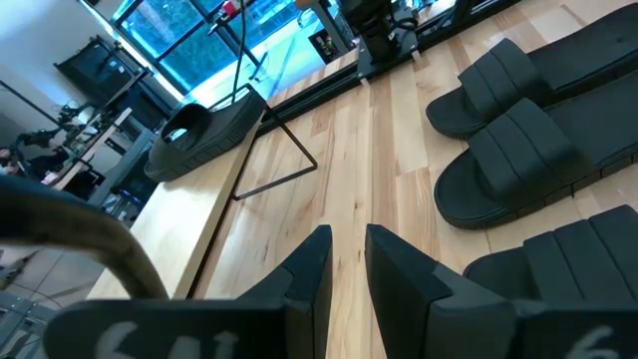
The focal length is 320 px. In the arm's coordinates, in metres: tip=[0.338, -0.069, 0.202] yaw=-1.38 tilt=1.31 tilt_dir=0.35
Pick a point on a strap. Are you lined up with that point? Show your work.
Strap: pixel (525, 78)
Going straight down, the gripper lands: below the image
Error right in the image ≈ 0.152 m
Error up in the image ≈ 0.251 m
Image right, in the arm's axes = (cos(yaw), sin(yaw)) = (cos(-1.38), sin(-1.38)) = (0.190, -0.982)
Image up, in the arm's axes = (-sin(yaw), cos(yaw)) = (0.982, 0.190)
Move = error right * image right + error up * image up = 0.152 * (0.190, -0.982) + 0.251 * (0.982, 0.190) = (0.275, -0.102) m
Goal = tip + move = (0.338, -0.069) + (0.275, -0.102) = (0.613, -0.171) m
Length of the move = sqrt(0.275^2 + (-0.102)^2) = 0.293 m
Lined up (within 0.02 m)? 0.293 >= 0.02, so no
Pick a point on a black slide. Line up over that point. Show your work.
Black slide: pixel (541, 153)
Going straight down, the gripper lands: below the image
Error right in the image ≈ 0.114 m
Error up in the image ≈ 0.146 m
Image right, in the arm's axes = (cos(yaw), sin(yaw)) = (cos(-1.38), sin(-1.38)) = (0.190, -0.982)
Image up, in the arm's axes = (-sin(yaw), cos(yaw)) = (0.982, 0.190)
Move = error right * image right + error up * image up = 0.114 * (0.190, -0.982) + 0.146 * (0.982, 0.190) = (0.165, -0.084) m
Goal = tip + move = (0.338, -0.069) + (0.165, -0.084) = (0.503, -0.153) m
Length of the move = sqrt(0.165^2 + (-0.084)^2) = 0.185 m
Lined up before moving (within 0.02 m)? 0.185 >= 0.02, so no
